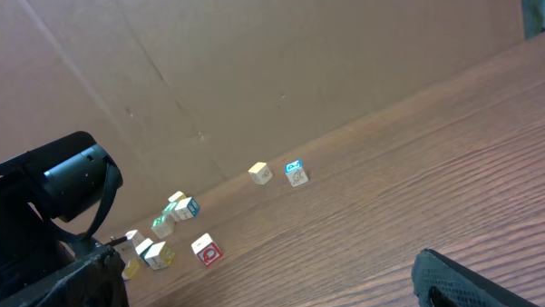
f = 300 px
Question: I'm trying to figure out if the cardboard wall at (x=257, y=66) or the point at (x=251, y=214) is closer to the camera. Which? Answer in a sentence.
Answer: In this photo, of the cardboard wall at (x=257, y=66) and the point at (x=251, y=214), the one closer to the camera is the point at (x=251, y=214).

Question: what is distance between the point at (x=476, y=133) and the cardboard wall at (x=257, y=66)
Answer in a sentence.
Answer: As the crow flies, the point at (x=476, y=133) to the cardboard wall at (x=257, y=66) is 0.380m.

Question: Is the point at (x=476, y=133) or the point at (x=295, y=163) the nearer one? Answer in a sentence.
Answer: Looking at the point at (x=476, y=133) and the point at (x=295, y=163), what sits nearer the lens is the point at (x=476, y=133).

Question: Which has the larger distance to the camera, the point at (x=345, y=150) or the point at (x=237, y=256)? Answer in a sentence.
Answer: Of the point at (x=345, y=150) and the point at (x=237, y=256), the one farther from the camera is the point at (x=345, y=150).

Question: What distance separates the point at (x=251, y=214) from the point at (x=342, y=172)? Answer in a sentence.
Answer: Going straight from the point at (x=251, y=214) to the point at (x=342, y=172) covers 0.165m.

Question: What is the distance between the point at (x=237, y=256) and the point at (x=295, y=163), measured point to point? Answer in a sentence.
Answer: The vector from the point at (x=237, y=256) to the point at (x=295, y=163) has a length of 0.178m.

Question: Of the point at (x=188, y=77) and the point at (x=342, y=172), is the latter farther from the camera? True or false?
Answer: False.

